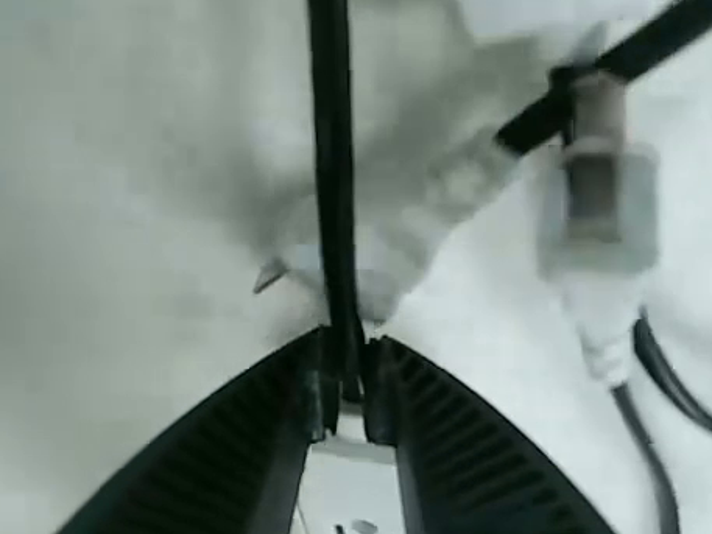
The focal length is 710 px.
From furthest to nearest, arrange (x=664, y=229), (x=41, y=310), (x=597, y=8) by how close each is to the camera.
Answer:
(x=41, y=310) > (x=664, y=229) > (x=597, y=8)

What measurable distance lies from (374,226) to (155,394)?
6.8cm

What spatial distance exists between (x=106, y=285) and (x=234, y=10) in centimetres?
6.1

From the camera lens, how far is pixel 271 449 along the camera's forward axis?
0.10 m

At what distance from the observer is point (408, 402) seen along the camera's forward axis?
11.3 cm

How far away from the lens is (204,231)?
0.417 feet

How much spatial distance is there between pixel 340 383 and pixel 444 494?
0.04 meters

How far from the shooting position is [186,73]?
0.358ft

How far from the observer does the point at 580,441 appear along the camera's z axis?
0.501ft

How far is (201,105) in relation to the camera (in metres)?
0.11

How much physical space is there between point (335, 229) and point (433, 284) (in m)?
0.03

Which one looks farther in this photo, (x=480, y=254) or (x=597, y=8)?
(x=480, y=254)

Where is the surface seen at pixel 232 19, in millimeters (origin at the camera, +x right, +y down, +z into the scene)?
(-18, -36, 103)

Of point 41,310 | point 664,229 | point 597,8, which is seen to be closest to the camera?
point 597,8

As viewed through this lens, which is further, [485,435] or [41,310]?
[41,310]

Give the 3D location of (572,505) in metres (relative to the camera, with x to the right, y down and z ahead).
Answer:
(0.027, 0.030, 0.089)

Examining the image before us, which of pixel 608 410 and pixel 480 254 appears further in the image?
pixel 608 410

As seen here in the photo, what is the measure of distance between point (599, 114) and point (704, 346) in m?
0.06

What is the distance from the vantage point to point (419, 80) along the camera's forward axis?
0.11 m

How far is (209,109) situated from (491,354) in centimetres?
7.1

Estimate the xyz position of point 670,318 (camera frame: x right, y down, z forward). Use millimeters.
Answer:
(58, 9, 130)

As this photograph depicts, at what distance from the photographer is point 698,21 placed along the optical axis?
9.6 cm

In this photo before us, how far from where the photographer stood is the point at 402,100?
10.8 centimetres
